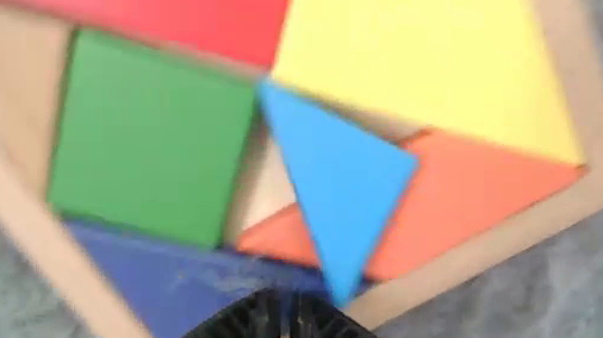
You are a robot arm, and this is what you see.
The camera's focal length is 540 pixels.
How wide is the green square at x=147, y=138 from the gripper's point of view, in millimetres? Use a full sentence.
A gripper closing on the green square at x=147, y=138 needs an opening of about 35 millimetres.

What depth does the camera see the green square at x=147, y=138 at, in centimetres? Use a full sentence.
The depth of the green square at x=147, y=138 is 10.5 centimetres.

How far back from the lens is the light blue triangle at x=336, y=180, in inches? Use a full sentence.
From where the picture was taken, the light blue triangle at x=336, y=180 is about 4.3 inches away.

